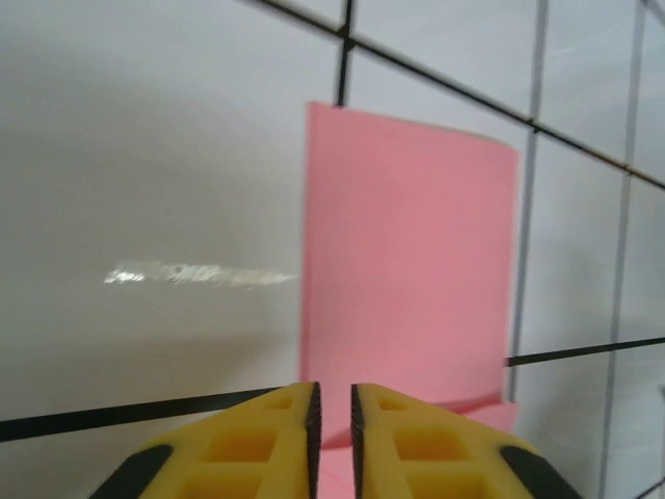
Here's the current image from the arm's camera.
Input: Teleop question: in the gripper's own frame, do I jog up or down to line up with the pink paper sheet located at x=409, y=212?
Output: Shift up.
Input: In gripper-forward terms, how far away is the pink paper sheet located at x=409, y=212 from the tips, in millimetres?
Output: 57 millimetres.
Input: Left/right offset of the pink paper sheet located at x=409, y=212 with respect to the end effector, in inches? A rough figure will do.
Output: Right 1 inch.
